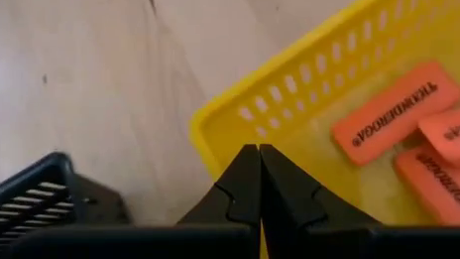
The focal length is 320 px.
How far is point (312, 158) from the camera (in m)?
0.151
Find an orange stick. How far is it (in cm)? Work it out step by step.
Pixel: (424, 92)
Edge pixels: (344, 149), (448, 76)
Apparent size = sqrt((448 - 344)^2 + (149 - 76)^2) = 127 px
True size ≈ 5.4 cm
Depth = focal length * true size / apparent size = 320 * 5.4 / 127 = 13.6 cm
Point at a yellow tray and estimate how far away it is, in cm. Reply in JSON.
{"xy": [455, 12], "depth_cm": 14.4}
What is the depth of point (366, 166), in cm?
14.4
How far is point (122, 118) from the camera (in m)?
0.190
